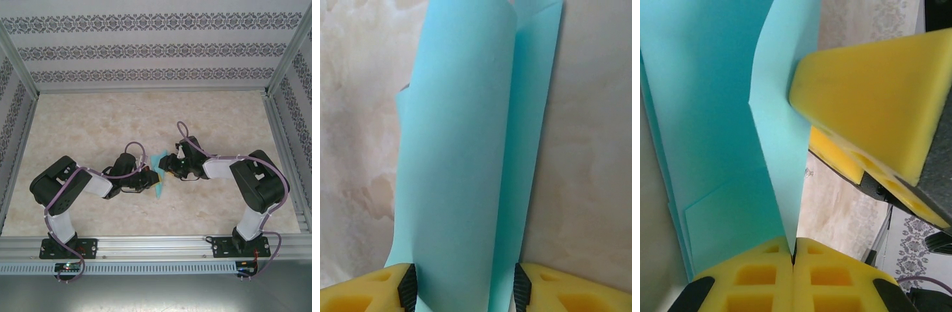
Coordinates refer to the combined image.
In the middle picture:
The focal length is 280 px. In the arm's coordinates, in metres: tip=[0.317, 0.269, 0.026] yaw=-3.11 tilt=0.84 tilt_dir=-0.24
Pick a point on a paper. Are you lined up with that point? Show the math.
Paper: at (457, 177)
Where the gripper would land if it went straight down: (465, 277)
Offset right in the image ≈ 0.002 m
Offset up in the image ≈ 0.036 m
Image right, in the arm's axes = (cos(yaw), sin(yaw)) = (cos(-3.11), sin(-3.11)) = (-1.000, -0.032)
Image up, in the arm's axes = (-sin(yaw), cos(yaw)) = (0.032, -1.000)
Move = offset right × image right + offset up × image up = 0.002 × (-1.000, -0.032) + 0.036 × (0.032, -1.000) = (-0.001, -0.036) m
Target = tip + move = (0.317, 0.269) + (-0.001, -0.036) = (0.316, 0.233) m
Distance to move = √((-0.001)² + (-0.036)²) = 0.036 m
Lined up (within 0.02 m)? 0.036 ≥ 0.02, so no
